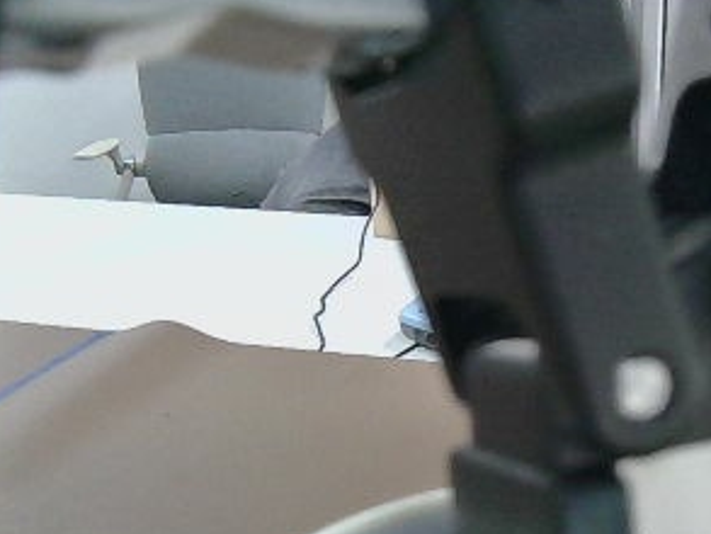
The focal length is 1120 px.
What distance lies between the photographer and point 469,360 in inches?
4.13

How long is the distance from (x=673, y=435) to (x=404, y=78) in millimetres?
39

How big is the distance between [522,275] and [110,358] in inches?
28.12

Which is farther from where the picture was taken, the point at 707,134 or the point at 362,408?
the point at 362,408

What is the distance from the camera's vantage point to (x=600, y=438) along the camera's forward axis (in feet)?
0.300

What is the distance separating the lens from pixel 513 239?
91 mm

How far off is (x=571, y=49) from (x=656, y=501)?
0.039 metres

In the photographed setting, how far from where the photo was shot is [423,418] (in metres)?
0.657

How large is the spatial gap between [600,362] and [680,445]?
1.1cm

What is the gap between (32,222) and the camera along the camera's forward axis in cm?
158.2

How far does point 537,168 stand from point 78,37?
0.116 ft

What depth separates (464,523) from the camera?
105mm

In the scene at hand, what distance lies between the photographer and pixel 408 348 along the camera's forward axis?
3.440ft

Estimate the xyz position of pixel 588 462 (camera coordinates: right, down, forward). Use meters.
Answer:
(0.020, 0.017, 0.093)

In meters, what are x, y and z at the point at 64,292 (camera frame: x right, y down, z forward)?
(-0.311, 0.030, 1.276)

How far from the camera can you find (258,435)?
25.68 inches

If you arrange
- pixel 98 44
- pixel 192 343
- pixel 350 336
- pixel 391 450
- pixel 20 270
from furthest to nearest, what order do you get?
1. pixel 20 270
2. pixel 350 336
3. pixel 192 343
4. pixel 391 450
5. pixel 98 44

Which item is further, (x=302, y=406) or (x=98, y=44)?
(x=302, y=406)

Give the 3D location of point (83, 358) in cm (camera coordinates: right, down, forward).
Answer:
(-18.0, 6.2, 78.6)

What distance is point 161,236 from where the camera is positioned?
1.466m

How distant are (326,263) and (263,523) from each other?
773 millimetres

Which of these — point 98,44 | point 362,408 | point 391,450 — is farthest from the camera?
point 362,408

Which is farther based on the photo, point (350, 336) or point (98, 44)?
point (350, 336)
